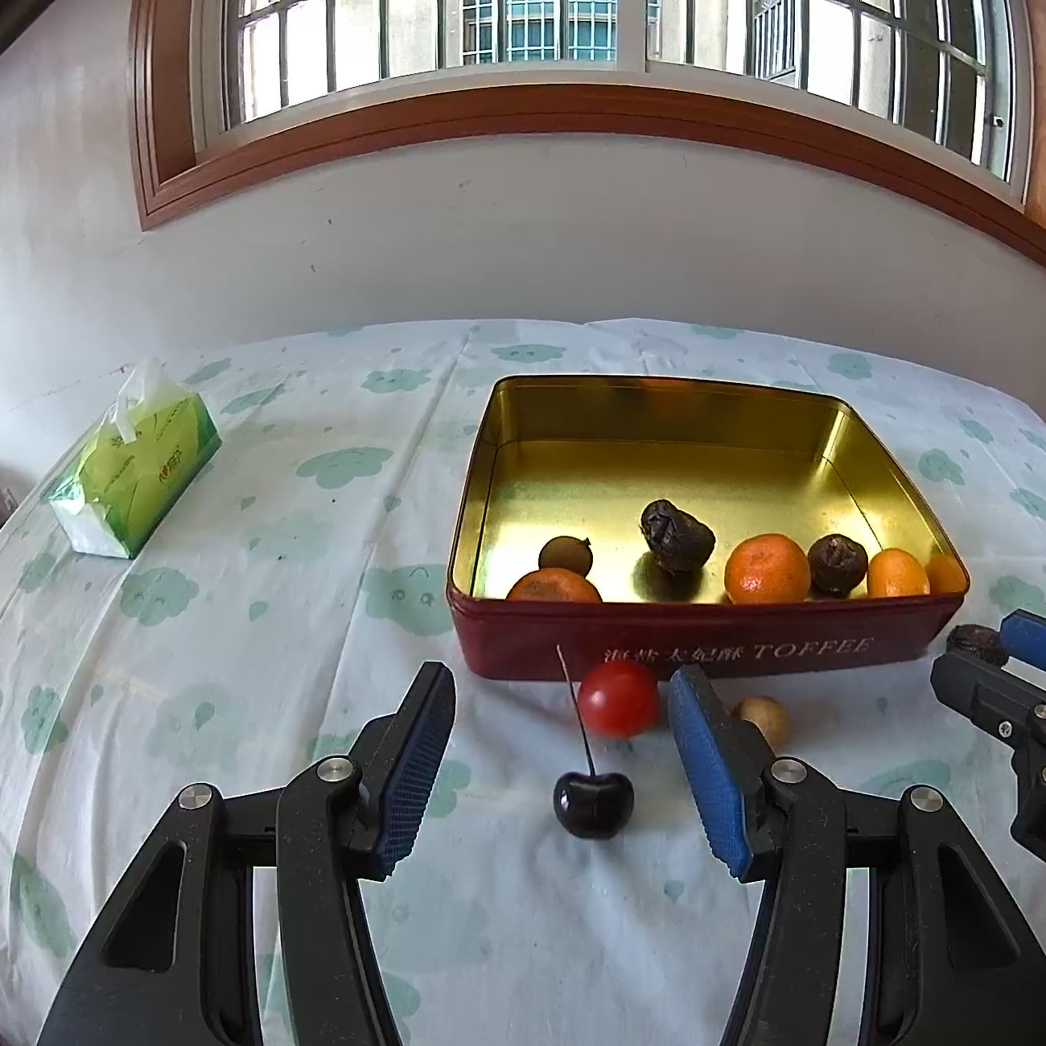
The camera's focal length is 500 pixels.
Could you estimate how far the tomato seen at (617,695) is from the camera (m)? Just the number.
0.170

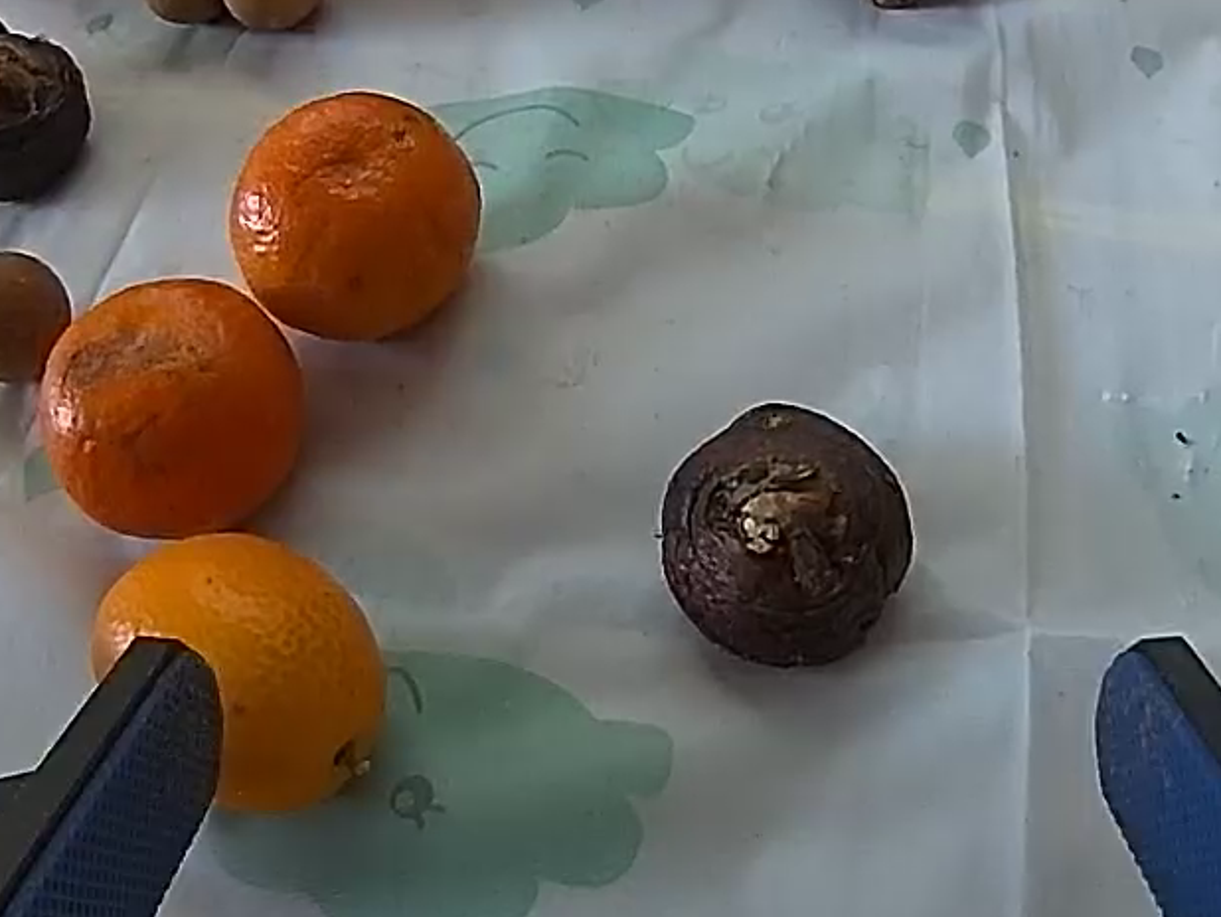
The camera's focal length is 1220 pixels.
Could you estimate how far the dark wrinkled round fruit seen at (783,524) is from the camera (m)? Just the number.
0.155

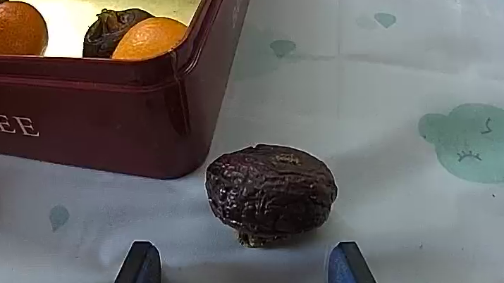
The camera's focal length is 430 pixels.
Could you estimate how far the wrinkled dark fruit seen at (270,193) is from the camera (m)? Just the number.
0.112

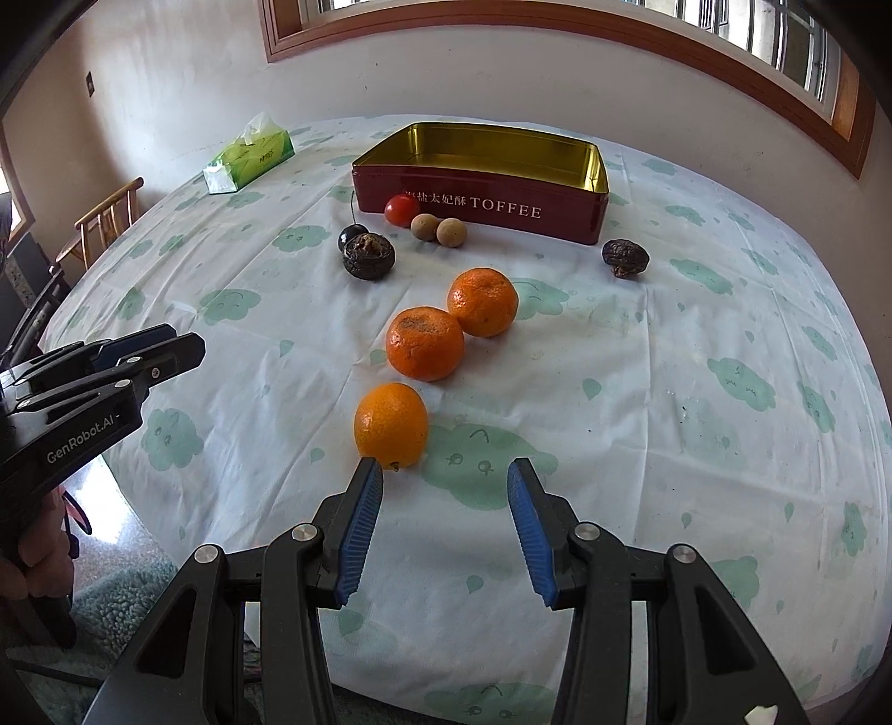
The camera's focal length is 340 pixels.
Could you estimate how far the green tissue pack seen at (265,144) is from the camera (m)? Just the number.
0.394

